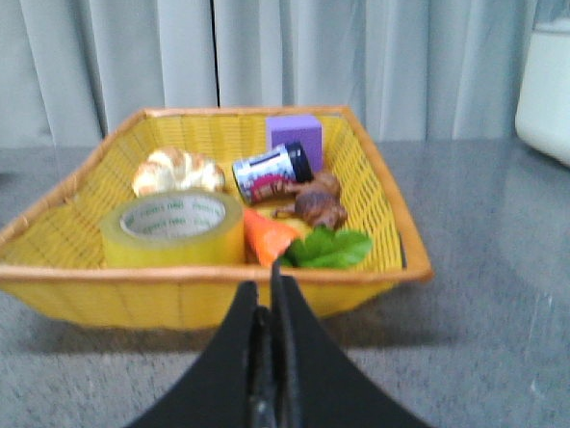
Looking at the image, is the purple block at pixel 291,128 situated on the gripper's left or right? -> right
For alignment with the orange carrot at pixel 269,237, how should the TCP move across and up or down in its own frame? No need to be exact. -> 3 mm right and 96 mm down
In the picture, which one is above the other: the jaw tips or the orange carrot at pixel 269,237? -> the orange carrot at pixel 269,237
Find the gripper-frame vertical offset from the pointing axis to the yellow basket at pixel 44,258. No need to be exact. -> 102 mm down
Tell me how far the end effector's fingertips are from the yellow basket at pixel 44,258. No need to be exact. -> 284 mm
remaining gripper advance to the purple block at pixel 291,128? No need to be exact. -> 426 mm
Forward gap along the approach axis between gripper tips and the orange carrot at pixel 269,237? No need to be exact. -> 233 mm
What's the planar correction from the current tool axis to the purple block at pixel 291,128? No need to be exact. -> 31 mm right and 57 mm down
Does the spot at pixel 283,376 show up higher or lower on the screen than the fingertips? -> lower
